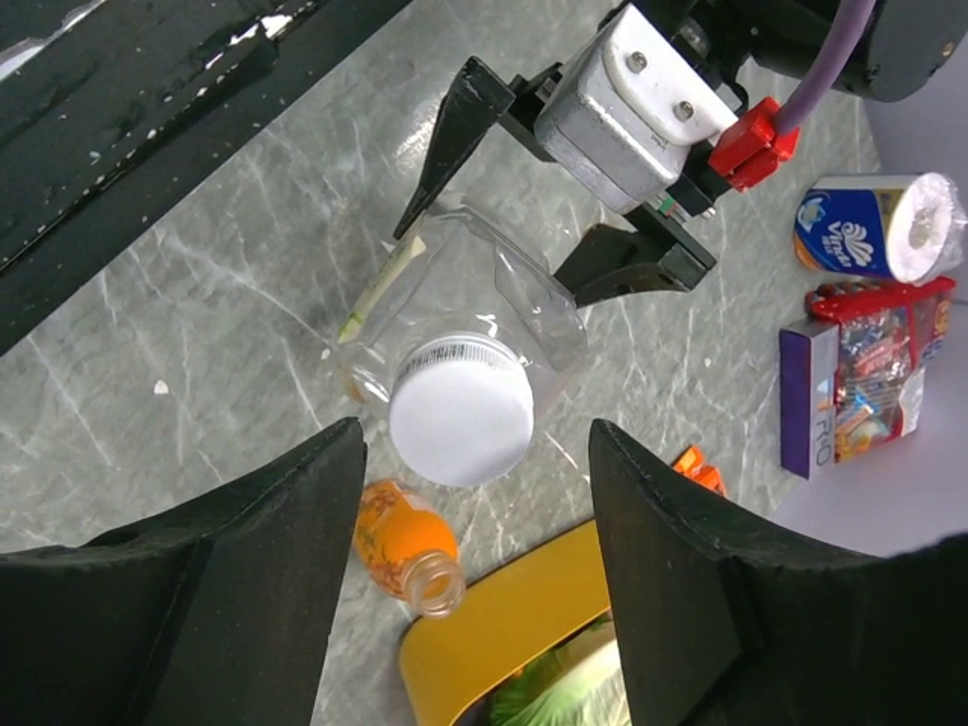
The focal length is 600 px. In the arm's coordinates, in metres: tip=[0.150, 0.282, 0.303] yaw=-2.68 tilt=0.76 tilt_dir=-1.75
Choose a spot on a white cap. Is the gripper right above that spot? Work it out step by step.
White cap: at (462, 401)
Where the gripper would land: (456, 419)
Gap right in the picture ≈ 0.001 m
Gap up in the picture ≈ 0.005 m
Picture right, in the arm's axes = (cos(yaw), sin(yaw)) = (cos(-2.68), sin(-2.68)) = (-0.895, -0.445)
Picture up, in the arm's axes = (-sin(yaw), cos(yaw)) = (0.445, -0.895)
Move = gap right · picture right + gap up · picture up = 0.001 · (-0.895, -0.445) + 0.005 · (0.445, -0.895) = (0.001, -0.005) m
Goal = tip + move = (0.150, 0.282) + (0.001, -0.005) = (0.151, 0.277) m
Distance to move = √(0.001² + (-0.005)²) = 0.005 m
Lined up (within 0.02 m)? 0.005 < 0.02, so yes
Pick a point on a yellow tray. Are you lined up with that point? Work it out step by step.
Yellow tray: at (549, 593)
Where the gripper would land: (456, 419)
Gap right in the picture ≈ 0.182 m
Gap up in the picture ≈ -0.270 m
Picture right, in the arm's axes = (cos(yaw), sin(yaw)) = (cos(-2.68), sin(-2.68)) = (-0.895, -0.445)
Picture up, in the arm's axes = (-sin(yaw), cos(yaw)) = (0.445, -0.895)
Move = gap right · picture right + gap up · picture up = 0.182 · (-0.895, -0.445) + (-0.270) · (0.445, -0.895) = (-0.283, 0.161) m
Goal = tip + move = (0.150, 0.282) + (-0.283, 0.161) = (-0.133, 0.443) m
Distance to move = √((-0.283)² + 0.161²) = 0.326 m
Lined up (within 0.02 m)? 0.326 ≥ 0.02, so no
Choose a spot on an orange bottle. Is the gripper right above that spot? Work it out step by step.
Orange bottle: at (404, 543)
Where the gripper would land: (456, 419)
Gap right in the picture ≈ 0.054 m, ignoring height (the point only appears left of the landing spot because of the viewpoint)
Gap up in the picture ≈ -0.173 m
Picture right, in the arm's axes = (cos(yaw), sin(yaw)) = (cos(-2.68), sin(-2.68)) = (-0.895, -0.445)
Picture up, in the arm's axes = (-sin(yaw), cos(yaw)) = (0.445, -0.895)
Move = gap right · picture right + gap up · picture up = 0.054 · (-0.895, -0.445) + (-0.173) · (0.445, -0.895) = (-0.125, 0.131) m
Goal = tip + move = (0.150, 0.282) + (-0.125, 0.131) = (0.025, 0.413) m
Distance to move = √((-0.125)² + 0.131²) = 0.181 m
Lined up (within 0.02 m)? 0.181 ≥ 0.02, so no
